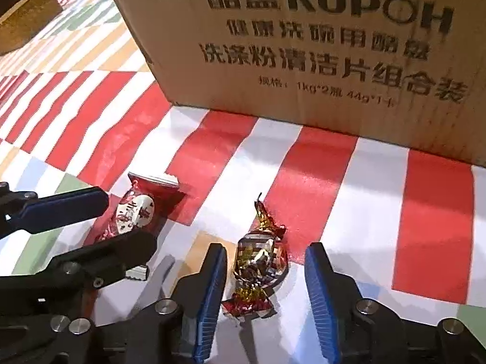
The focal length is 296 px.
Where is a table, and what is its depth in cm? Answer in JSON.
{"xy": [428, 205], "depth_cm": 13.5}
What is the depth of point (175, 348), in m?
0.07
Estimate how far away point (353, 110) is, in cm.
14.5
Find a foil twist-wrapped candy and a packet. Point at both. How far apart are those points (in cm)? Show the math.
Foil twist-wrapped candy: pixel (258, 265), depth ≈ 11.7 cm
Packet: pixel (134, 210), depth ≈ 14.2 cm
Difference across the image ≈ 6.8 cm
Depth difference = 14.2 − 11.7 = 2.5 cm
Distance = √(difference across the image² + depth difference²) = √(6.8² + 2.5²) = 7.2 cm
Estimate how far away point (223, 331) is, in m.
0.12
